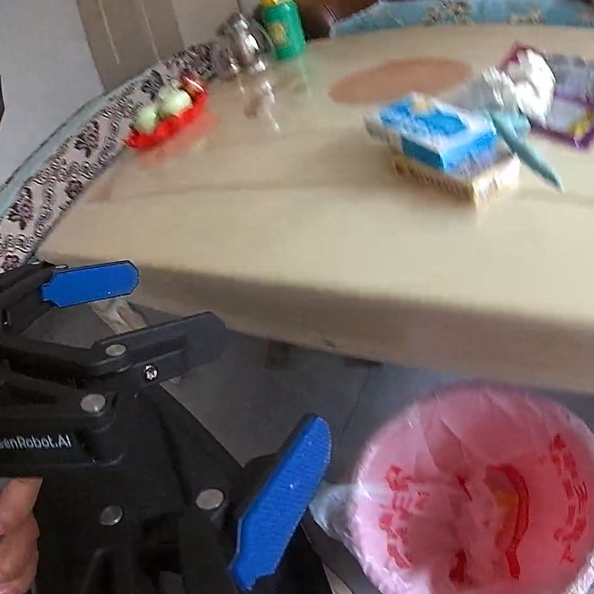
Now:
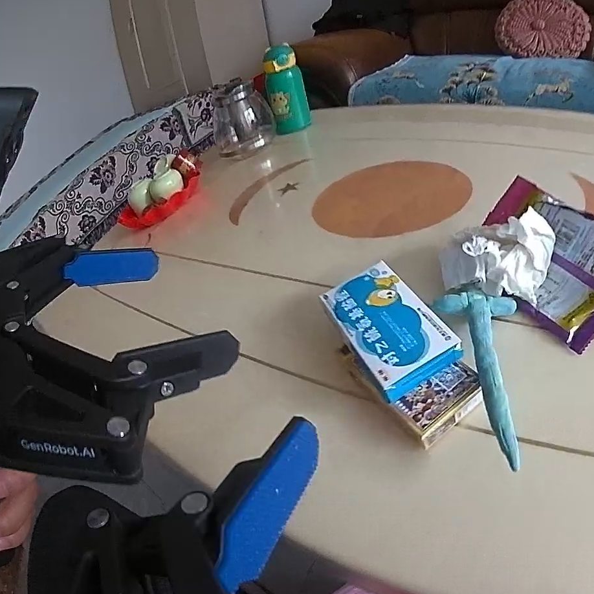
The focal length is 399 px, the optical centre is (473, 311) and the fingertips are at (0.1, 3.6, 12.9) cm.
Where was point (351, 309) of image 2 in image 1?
[395, 117]
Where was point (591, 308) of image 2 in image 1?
[590, 122]
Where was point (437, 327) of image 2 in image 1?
[473, 118]
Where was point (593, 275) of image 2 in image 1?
[588, 101]
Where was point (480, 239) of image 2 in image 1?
[495, 71]
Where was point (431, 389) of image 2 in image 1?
[473, 160]
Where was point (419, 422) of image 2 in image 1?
[468, 178]
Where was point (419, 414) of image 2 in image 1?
[467, 173]
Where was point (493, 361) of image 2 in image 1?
[521, 141]
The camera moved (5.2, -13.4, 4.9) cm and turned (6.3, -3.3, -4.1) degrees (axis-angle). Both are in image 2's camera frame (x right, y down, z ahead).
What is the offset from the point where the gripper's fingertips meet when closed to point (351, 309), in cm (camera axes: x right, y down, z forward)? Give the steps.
Same point in image 1: (395, 117)
Lens distortion: too large to triangulate
Depth by eye: about 28.4 cm
Right of the camera: about -9.0 cm
Down from the camera: about -0.2 cm
Offset = (right, down, depth) - fingertips = (-9.0, -0.2, 28.4) - (0.1, 3.6, 12.9) = (-9.1, -3.8, 15.5) cm
Would the fingertips close on that exact spot? no
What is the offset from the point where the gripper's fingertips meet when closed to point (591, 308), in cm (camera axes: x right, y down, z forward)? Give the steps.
Same point in image 1: (590, 122)
Lens distortion: too large to triangulate
Depth by eye: about 30.7 cm
Right of the camera: about 9.4 cm
Down from the camera: about -0.2 cm
Offset = (right, down, depth) - fingertips = (9.4, -0.2, 30.7) - (0.1, 3.6, 12.9) = (9.3, -3.8, 17.8) cm
Would the fingertips close on that exact spot? no
